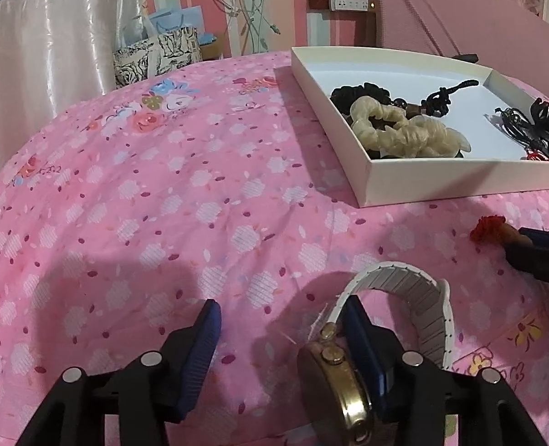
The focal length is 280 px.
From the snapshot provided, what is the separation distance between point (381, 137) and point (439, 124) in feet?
0.15

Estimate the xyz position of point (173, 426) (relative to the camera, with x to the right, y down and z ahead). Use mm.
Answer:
(-41, 80, 85)

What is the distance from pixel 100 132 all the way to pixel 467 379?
29.4 cm

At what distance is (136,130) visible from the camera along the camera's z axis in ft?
0.77

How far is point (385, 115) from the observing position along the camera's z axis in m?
0.18

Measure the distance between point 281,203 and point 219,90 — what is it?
18.8cm

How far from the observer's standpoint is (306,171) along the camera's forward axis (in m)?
0.18

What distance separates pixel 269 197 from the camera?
0.544 ft

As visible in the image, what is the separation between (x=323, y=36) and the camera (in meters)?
0.89

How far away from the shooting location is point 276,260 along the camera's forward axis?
13.6 centimetres

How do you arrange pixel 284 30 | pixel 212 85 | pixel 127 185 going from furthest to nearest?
pixel 284 30 > pixel 212 85 > pixel 127 185

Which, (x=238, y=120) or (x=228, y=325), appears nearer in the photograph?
(x=228, y=325)

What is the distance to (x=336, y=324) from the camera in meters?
0.10

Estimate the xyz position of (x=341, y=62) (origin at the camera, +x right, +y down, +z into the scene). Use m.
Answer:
(0.081, -0.199, 0.301)

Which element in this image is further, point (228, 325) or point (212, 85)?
point (212, 85)

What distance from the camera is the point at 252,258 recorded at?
13.8 cm

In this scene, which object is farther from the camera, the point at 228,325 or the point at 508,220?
the point at 508,220

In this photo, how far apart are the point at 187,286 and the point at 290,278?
50 millimetres

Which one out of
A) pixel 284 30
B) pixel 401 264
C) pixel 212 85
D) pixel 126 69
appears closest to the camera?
pixel 401 264

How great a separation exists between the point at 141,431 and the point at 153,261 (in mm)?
105

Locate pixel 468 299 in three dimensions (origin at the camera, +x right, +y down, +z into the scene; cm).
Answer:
(9.7, 3.7, 11.3)

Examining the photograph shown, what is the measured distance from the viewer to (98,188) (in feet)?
0.60

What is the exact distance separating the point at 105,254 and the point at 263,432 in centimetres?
12.7
